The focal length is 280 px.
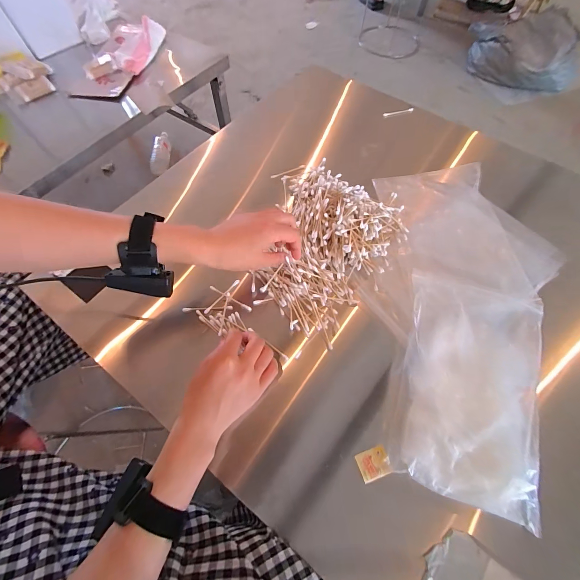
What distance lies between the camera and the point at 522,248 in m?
0.468

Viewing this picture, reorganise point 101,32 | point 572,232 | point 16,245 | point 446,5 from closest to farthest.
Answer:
point 16,245 < point 572,232 < point 101,32 < point 446,5

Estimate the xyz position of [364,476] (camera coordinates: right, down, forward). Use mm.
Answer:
(87, 218, 330)

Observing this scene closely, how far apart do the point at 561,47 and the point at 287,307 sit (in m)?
1.972

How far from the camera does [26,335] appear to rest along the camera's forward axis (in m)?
0.431

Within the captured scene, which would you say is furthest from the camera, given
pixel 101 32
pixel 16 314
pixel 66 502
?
pixel 101 32

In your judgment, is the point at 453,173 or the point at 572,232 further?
the point at 572,232

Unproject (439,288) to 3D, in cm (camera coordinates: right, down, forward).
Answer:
(22.1, -0.2, 41.6)

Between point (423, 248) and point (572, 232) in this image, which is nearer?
point (423, 248)

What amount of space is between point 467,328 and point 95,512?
1.696ft

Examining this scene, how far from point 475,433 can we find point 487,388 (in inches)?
2.38

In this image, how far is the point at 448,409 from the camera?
33.0 centimetres

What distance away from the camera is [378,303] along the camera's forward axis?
1.388 ft

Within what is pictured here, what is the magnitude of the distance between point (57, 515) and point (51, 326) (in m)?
0.282

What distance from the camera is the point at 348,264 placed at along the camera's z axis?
45.3 cm

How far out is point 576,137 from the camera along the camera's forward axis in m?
1.508

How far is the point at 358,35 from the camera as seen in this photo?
187.5cm

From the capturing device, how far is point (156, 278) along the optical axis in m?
0.333

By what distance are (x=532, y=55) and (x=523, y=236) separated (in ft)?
5.383

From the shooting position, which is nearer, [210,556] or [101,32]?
[210,556]

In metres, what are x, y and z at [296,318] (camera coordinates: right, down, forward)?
(0.010, 0.041, 0.409)

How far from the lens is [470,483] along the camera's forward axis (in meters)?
0.303

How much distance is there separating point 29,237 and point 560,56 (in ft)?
7.154
